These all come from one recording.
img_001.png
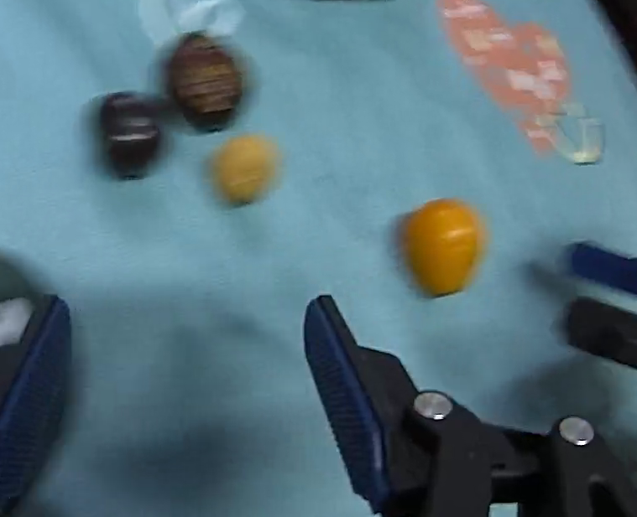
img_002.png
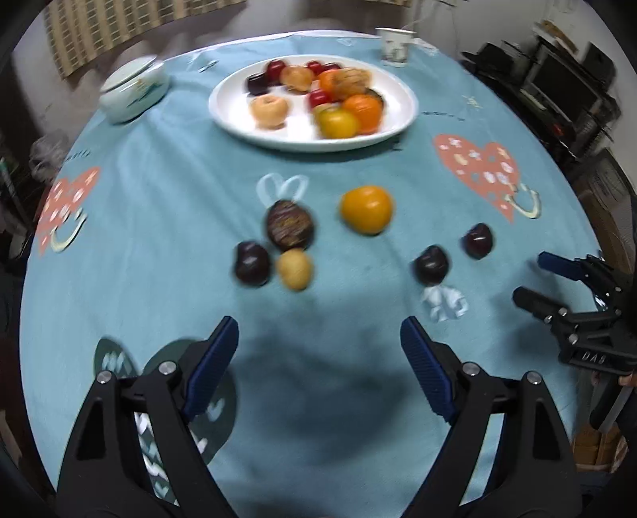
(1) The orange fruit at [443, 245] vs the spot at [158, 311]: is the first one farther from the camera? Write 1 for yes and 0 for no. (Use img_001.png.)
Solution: 1
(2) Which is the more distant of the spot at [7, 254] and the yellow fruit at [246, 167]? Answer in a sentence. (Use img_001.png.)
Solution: The yellow fruit at [246, 167], it's more distant.
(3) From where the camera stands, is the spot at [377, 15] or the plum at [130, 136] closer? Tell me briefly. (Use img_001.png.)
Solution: Closer: the plum at [130, 136]
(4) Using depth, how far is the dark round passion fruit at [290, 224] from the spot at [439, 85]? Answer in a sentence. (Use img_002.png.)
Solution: It's about 0.409 m.
